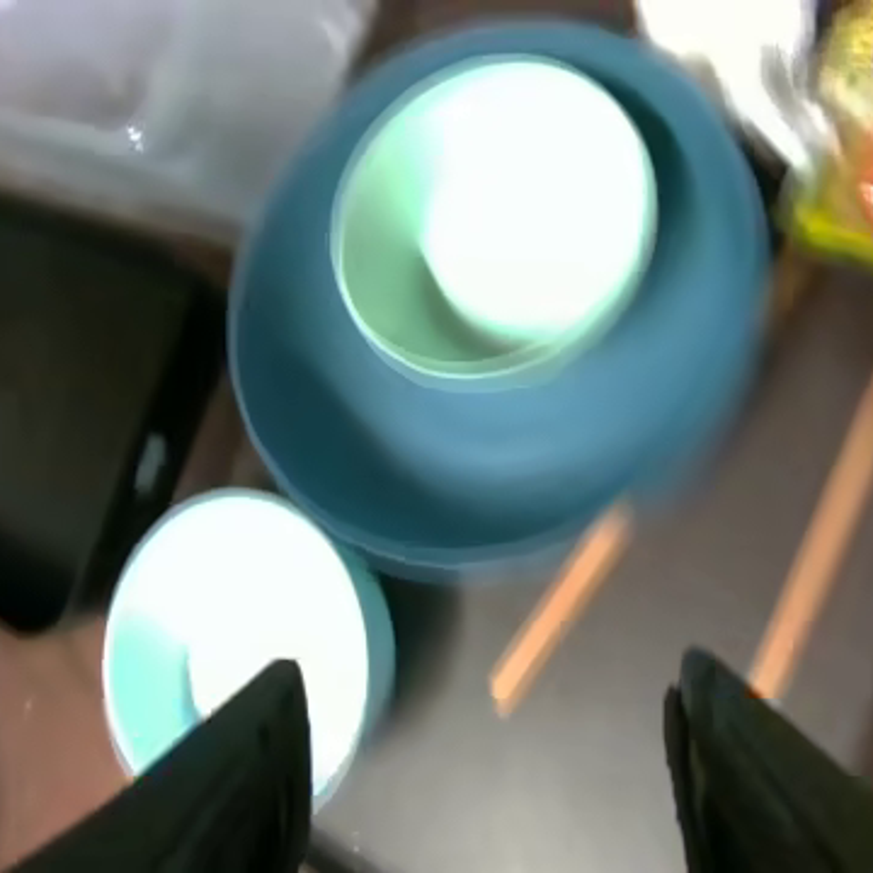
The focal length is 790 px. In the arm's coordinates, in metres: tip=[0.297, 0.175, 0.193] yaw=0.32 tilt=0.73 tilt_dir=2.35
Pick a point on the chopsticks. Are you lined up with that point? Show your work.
Chopsticks: pixel (847, 508)
Spot straight below the gripper: (684, 647)
Gap right in the picture ≈ 0.055 m
Gap up in the picture ≈ 0.046 m
Picture right, in the arm's axes = (cos(yaw), sin(yaw)) = (cos(0.32), sin(0.32)) = (0.949, 0.315)
Picture up, in the arm's axes = (-sin(yaw), cos(yaw)) = (-0.315, 0.949)
Move = gap right × picture right + gap up × picture up = 0.055 × (0.949, 0.315) + 0.046 × (-0.315, 0.949) = (0.038, 0.061) m
New position = tip + move = (0.297, 0.175) + (0.038, 0.061) = (0.335, 0.236) m
Distance to move = √(0.038² + 0.061²) = 0.072 m
Lined up (within 0.02 m)? 0.072 ≥ 0.02, so no
